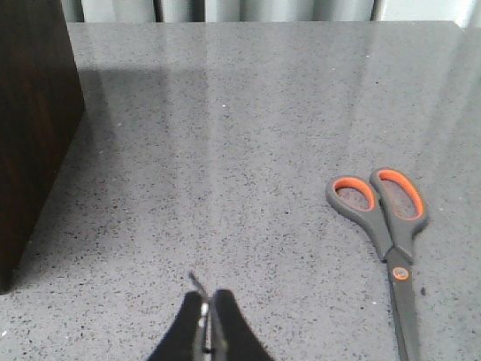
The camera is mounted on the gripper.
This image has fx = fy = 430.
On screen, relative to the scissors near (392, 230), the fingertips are lower.
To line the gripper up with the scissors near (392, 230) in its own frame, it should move 14 cm to the right and 7 cm down.
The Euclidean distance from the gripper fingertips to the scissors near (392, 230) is 26 cm.
